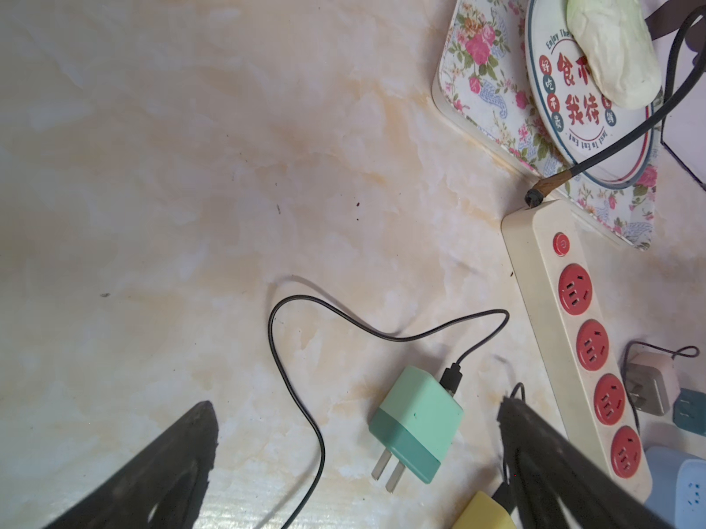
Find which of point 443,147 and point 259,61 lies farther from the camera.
point 443,147
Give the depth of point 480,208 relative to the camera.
around 235 mm
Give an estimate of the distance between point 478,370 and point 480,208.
around 117 mm
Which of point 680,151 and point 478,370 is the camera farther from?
point 680,151
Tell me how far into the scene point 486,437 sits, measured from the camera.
around 224 mm
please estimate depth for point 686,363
around 360 mm
